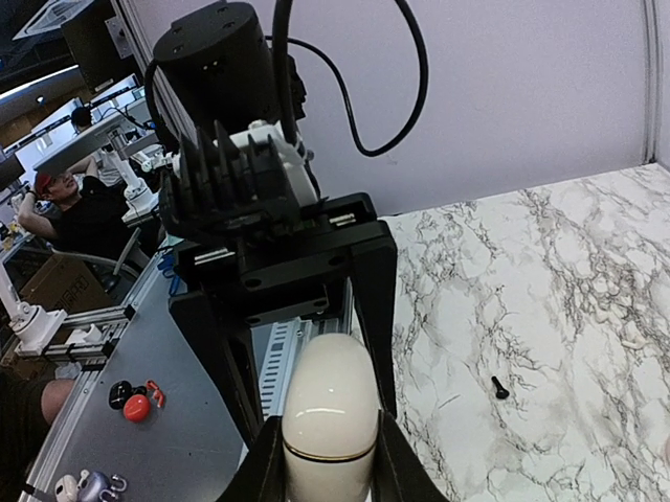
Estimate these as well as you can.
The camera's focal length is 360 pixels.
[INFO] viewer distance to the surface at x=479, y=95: 601 millimeters
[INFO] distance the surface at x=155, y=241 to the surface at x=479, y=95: 1248 millimeters
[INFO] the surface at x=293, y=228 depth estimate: 165 millimeters
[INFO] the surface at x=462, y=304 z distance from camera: 469 millimeters
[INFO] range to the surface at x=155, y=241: 1336 millimeters
